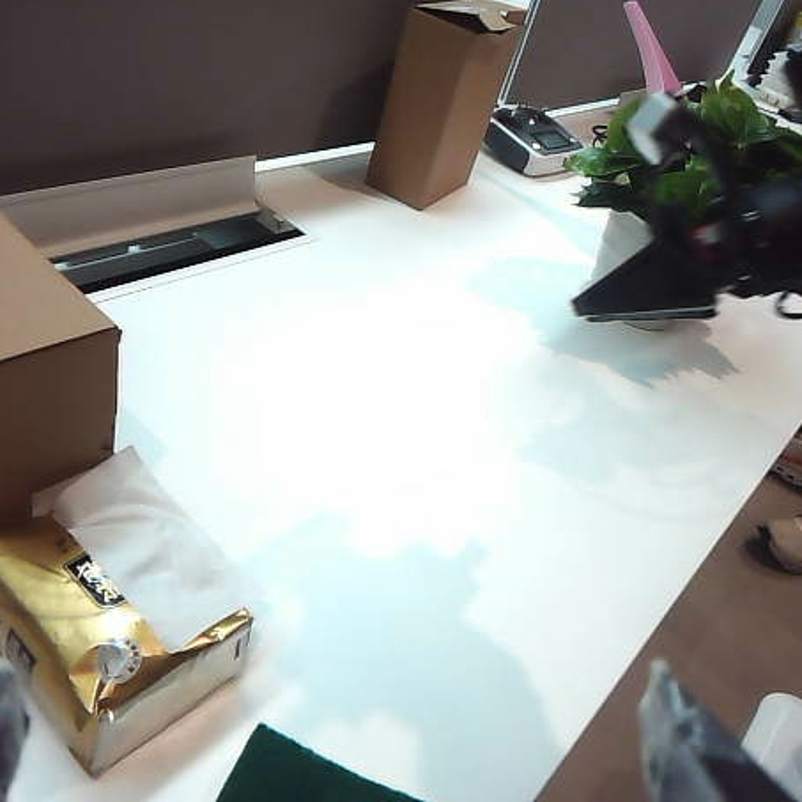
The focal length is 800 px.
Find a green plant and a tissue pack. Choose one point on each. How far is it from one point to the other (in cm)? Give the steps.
Green plant: at (762, 151), depth: about 88.7 cm
Tissue pack: at (101, 677), depth: about 41.0 cm
Offset in the image plane: about 67.5 cm
Depth offset = 88.7 - 41.0 = 47.7 cm
Straight-line distance = sqrt(offset in the image plane^2 + depth offset^2) = sqrt(67.5^2 + 47.7^2) = 82.7 cm
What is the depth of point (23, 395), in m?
0.424
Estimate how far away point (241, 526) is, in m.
0.585
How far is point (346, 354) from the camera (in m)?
0.789
